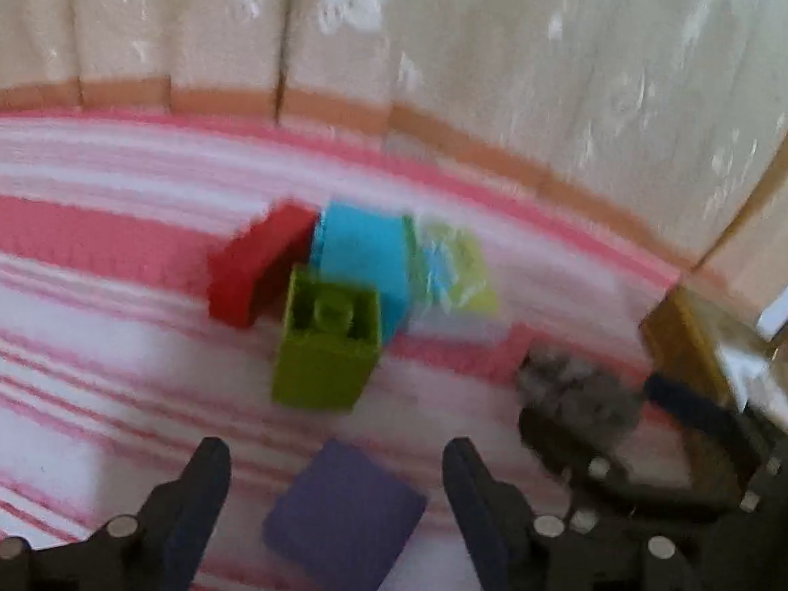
Measured along the camera's axes, the move that sends the purple block at 345,520 to where the red block at 251,271 is comes to 3 centimeters to the left, 8 centimeters up and 3 centimeters forward.
the on-screen vertical direction for getting the purple block at 345,520 to the green block at 330,349 is up
